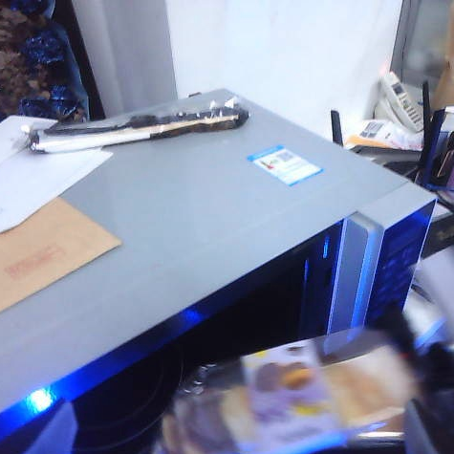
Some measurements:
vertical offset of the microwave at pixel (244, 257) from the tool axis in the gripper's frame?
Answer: Move the gripper 8.7 cm down.
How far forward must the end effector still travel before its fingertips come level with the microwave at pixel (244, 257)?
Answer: About 19.6 cm, forward only.
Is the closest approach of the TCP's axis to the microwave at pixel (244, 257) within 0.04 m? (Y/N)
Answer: N
